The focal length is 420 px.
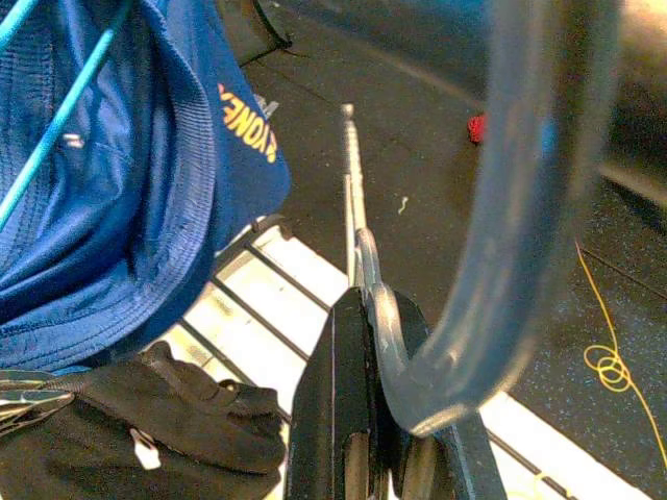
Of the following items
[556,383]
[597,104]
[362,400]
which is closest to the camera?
[597,104]

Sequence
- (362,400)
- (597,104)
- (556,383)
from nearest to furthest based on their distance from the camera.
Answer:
(597,104)
(362,400)
(556,383)

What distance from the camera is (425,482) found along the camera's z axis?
2.50 inches

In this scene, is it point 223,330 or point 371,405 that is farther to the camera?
point 223,330

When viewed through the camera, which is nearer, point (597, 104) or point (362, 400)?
point (597, 104)

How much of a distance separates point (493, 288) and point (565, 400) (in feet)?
3.210

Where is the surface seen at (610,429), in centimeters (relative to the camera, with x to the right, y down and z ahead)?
(54.2, 36.0, 83.5)

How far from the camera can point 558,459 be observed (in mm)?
810

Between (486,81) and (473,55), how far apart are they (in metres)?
0.019

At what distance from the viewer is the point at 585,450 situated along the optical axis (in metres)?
0.817

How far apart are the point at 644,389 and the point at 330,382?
106.6cm

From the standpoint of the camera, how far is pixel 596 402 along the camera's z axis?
0.860 metres

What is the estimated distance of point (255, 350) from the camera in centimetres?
89.3

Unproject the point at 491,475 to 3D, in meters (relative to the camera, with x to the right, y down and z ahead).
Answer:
(0.023, 0.033, 0.062)

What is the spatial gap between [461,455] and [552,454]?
0.931 metres

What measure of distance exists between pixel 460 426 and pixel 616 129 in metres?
0.044

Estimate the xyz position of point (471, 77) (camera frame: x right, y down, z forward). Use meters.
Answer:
(0.024, -0.029, 0.073)

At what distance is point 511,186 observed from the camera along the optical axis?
0.049 meters

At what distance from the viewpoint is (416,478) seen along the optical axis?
64 millimetres

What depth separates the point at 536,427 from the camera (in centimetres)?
84.0

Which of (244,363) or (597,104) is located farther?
(244,363)

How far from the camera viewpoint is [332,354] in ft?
0.248
